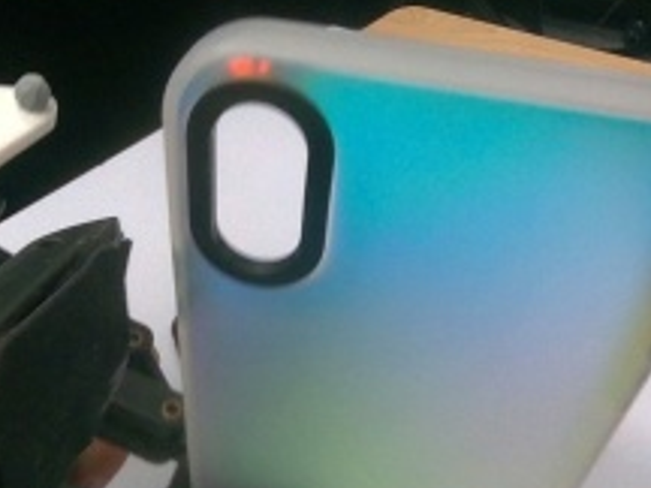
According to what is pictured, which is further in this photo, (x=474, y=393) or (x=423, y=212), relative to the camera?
(x=474, y=393)

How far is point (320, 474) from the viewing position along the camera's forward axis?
126 mm

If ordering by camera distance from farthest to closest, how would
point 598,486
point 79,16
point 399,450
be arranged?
point 79,16 → point 598,486 → point 399,450

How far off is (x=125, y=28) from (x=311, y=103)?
1.110 m

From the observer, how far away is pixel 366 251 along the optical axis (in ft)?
0.291

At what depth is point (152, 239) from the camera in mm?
422

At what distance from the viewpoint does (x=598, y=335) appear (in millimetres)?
80

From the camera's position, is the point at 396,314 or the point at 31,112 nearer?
the point at 396,314

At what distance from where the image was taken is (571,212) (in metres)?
0.077

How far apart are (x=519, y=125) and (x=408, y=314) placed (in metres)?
0.034

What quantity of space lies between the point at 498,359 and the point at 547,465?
0.028m

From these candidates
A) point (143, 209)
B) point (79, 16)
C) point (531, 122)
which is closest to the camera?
point (531, 122)

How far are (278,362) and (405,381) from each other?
0.068 feet

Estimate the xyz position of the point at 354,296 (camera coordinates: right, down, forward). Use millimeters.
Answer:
(4, 8, 95)

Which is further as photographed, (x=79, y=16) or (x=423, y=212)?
(x=79, y=16)

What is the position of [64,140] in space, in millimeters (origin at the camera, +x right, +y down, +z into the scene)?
(-426, -171, 1065)

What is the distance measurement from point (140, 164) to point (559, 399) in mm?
440

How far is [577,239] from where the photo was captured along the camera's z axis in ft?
0.261

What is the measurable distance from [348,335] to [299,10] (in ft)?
4.535

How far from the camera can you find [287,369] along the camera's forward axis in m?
0.108

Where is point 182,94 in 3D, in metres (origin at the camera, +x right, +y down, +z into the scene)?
(-0.017, -0.018, 0.076)

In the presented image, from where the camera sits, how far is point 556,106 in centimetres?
7.1

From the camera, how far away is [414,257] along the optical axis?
8.7 cm
